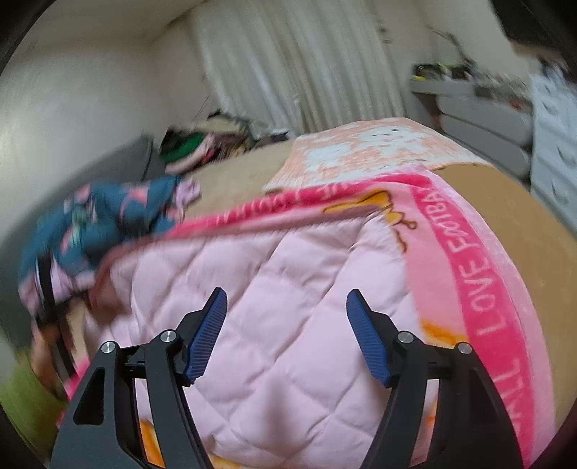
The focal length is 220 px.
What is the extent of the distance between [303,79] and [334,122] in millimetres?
632

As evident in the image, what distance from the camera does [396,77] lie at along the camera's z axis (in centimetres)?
183.5

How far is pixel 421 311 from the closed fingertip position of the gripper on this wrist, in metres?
0.21

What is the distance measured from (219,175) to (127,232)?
0.71 meters

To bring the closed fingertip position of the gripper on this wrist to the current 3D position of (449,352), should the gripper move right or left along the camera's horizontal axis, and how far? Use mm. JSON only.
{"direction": "right", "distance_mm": 63}

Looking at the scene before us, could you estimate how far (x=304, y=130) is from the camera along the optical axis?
235.5 cm

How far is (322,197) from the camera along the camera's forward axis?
0.55 m

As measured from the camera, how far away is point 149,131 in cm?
201.7

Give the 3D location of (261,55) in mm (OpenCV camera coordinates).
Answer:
(-292, -2087, 1898)

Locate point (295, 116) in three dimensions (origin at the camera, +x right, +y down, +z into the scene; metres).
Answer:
(0.094, -1.389, 2.283)

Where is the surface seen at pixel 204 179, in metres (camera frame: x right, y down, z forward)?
(-0.578, -0.401, 1.444)

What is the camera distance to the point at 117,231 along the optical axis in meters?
0.77

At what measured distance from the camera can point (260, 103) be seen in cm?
232.5

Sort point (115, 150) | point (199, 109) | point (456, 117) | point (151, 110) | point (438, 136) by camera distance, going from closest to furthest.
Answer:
point (438, 136), point (456, 117), point (115, 150), point (151, 110), point (199, 109)

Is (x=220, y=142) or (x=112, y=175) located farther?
(x=220, y=142)

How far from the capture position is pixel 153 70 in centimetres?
197.2

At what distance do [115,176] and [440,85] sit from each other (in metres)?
2.94

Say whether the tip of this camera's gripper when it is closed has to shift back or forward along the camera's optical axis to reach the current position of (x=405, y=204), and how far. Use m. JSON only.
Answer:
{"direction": "forward", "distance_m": 0.293}

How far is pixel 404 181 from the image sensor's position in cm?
46.0

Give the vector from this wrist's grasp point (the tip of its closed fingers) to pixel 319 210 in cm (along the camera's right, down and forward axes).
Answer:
(7.9, -10.2, 41.1)

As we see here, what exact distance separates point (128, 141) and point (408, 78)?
3.22 meters

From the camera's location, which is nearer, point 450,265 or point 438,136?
point 450,265

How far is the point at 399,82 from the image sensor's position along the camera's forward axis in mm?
1866

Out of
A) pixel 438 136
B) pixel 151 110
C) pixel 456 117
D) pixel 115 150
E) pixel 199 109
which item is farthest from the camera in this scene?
pixel 199 109

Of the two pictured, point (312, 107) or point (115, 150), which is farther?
point (312, 107)

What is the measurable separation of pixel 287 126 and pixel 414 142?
79.13 inches

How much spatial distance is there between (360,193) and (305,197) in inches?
5.63
